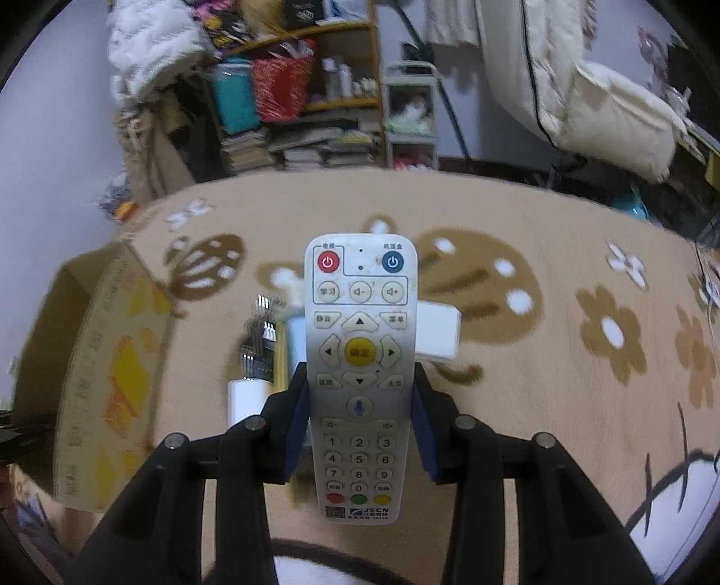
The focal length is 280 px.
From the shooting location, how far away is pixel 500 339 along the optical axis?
8.68 inches

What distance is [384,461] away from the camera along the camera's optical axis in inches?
4.14

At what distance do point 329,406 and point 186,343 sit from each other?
0.731 feet

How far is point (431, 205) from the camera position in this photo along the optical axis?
35.1 centimetres

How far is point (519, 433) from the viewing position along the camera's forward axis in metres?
0.169

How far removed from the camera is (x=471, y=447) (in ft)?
0.210

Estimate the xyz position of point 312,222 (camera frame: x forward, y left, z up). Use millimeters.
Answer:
(348, 59, 100)

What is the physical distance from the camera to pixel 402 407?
10.5cm

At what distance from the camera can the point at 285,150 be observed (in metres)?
1.009

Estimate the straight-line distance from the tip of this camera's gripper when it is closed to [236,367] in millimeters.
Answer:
155

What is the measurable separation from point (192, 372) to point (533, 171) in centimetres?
154.2

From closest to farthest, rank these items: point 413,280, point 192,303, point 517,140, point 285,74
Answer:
point 413,280 < point 192,303 < point 285,74 < point 517,140

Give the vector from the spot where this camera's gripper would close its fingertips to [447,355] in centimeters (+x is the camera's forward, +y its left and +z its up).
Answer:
(8.1, -7.0, -0.8)

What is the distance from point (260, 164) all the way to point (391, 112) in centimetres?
57.7

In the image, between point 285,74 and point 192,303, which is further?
point 285,74

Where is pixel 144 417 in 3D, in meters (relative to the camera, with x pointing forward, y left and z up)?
(0.187, 0.202, -0.112)

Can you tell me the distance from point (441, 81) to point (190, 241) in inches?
46.86

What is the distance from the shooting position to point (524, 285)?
251 mm

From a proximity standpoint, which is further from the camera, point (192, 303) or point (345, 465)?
point (192, 303)

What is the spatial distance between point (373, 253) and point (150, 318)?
257 mm

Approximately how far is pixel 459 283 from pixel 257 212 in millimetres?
298

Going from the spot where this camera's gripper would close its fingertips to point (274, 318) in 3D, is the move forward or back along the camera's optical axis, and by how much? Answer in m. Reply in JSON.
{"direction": "forward", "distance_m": 0.100}

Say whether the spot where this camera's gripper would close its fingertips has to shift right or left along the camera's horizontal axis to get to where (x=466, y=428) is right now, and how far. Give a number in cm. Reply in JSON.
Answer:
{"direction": "right", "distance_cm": 3.1}

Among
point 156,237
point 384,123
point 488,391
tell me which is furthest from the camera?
point 384,123

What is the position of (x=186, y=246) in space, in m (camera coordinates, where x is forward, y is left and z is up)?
(0.347, 0.253, 0.078)

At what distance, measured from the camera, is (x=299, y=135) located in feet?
3.228
